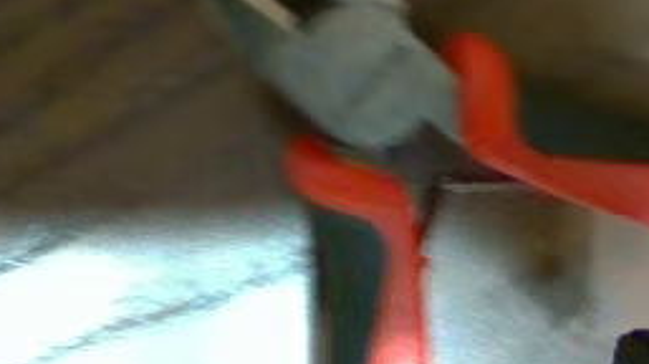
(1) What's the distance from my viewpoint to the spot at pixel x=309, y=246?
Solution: Close to 3.9 in.
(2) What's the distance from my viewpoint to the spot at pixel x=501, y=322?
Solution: Close to 4.3 in.
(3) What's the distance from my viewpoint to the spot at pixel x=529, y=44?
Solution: Close to 3.7 in.
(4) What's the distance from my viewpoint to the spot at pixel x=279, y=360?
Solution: Close to 4.1 in.
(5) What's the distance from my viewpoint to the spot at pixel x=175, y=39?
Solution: Close to 3.4 in.
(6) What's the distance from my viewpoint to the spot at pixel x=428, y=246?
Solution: Close to 4.0 in.
